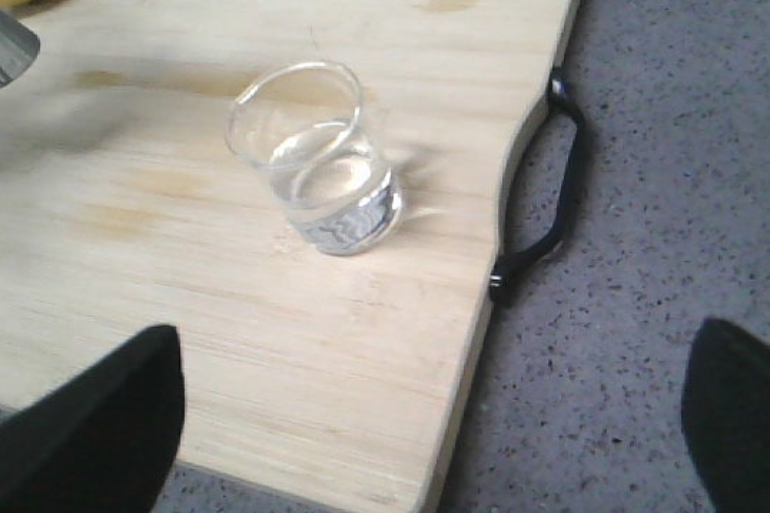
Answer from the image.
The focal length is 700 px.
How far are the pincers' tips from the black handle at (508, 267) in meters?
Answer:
about 0.140 m
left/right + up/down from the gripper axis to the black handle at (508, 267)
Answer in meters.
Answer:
right: 0.024 m, down: 0.048 m
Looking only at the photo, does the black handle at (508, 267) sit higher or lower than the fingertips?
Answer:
higher
